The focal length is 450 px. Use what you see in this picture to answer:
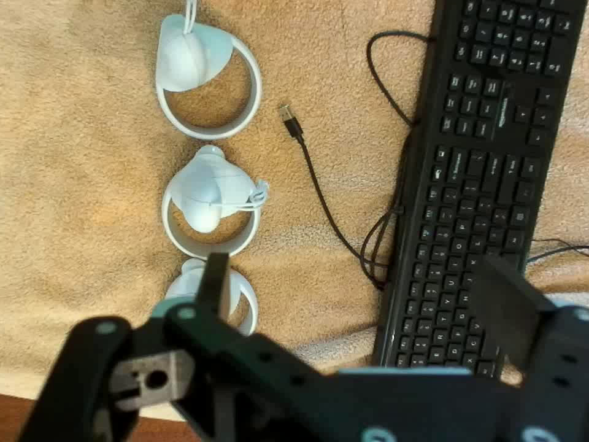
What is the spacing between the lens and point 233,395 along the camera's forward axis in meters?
0.093

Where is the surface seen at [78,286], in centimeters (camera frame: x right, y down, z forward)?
(-21.4, 6.5, 43.2)

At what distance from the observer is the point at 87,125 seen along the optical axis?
40.1 centimetres

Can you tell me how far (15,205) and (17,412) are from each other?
0.227 metres

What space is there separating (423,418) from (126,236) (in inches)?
15.44

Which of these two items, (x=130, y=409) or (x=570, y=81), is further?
(x=570, y=81)

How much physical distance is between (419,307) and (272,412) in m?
0.398

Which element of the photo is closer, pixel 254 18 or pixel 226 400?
pixel 226 400

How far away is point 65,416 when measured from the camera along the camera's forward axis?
0.256ft

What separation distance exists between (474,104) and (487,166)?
0.060 meters

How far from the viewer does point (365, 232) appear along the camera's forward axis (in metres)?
0.464

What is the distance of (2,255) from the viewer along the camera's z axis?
0.416 meters

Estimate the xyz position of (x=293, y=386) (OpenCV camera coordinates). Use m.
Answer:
(0.000, 0.030, 0.083)

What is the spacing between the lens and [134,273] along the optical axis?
0.437 m

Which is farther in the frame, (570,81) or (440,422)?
(570,81)

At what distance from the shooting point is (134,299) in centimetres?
44.2

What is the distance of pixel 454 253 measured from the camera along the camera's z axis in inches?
17.74

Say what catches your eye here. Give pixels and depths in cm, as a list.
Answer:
- tan blanket [21, 153]: 39.9 cm
- keyboard [469, 202]: 44.4 cm
